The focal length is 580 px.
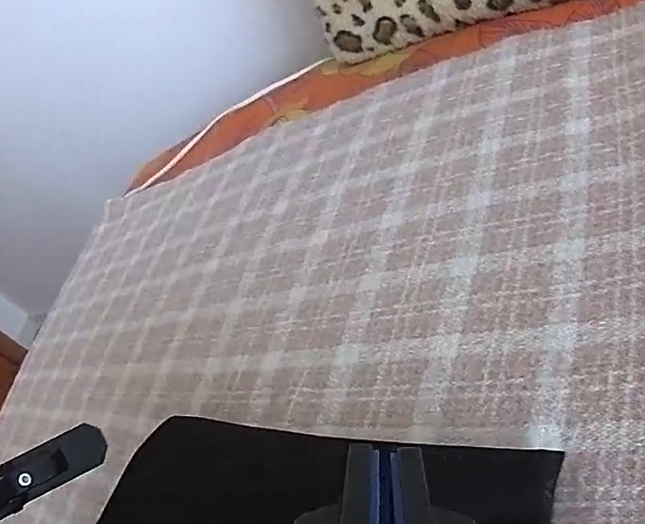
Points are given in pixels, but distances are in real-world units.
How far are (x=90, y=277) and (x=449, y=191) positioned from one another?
41.1cm

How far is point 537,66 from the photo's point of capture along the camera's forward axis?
1.006 feet

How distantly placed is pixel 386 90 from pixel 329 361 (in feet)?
0.703

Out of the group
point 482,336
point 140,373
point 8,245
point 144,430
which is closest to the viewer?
point 482,336

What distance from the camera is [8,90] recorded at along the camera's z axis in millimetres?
801

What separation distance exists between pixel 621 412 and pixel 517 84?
0.207m

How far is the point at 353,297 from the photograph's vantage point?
0.280 m

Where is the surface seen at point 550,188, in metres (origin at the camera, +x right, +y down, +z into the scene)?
(0.101, -0.034, 0.245)

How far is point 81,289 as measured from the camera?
55.8cm

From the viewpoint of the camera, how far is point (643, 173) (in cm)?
21.6

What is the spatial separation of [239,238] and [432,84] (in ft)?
0.533

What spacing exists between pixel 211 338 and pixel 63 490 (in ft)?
0.513

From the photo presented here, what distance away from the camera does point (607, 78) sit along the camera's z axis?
0.266 meters

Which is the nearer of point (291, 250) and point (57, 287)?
point (291, 250)

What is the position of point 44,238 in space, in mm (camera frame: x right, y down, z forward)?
(-618, -61, 1194)

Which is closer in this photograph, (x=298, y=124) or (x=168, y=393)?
(x=168, y=393)

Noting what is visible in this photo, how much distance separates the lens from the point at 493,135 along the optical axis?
292 mm

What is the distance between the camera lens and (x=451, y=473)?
0.556 feet

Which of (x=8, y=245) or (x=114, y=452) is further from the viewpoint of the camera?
(x=8, y=245)

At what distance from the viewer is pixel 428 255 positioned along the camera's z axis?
266 millimetres

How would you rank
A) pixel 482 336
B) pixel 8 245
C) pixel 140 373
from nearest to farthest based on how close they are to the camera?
pixel 482 336 → pixel 140 373 → pixel 8 245

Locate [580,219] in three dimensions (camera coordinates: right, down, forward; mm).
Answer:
(106, -19, 224)

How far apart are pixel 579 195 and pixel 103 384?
33.5 cm
